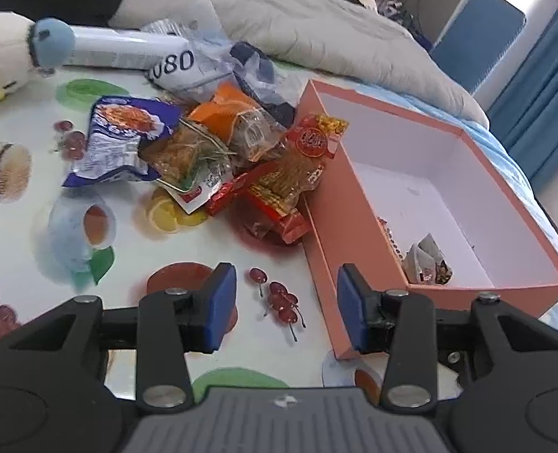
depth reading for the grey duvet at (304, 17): 885 millimeters.
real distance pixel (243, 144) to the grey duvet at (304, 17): 578 millimeters.
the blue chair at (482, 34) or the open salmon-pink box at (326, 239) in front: The open salmon-pink box.
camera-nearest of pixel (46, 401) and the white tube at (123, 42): Pixel (46, 401).
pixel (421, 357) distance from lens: 74 millimeters.
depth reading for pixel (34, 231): 345 millimeters.
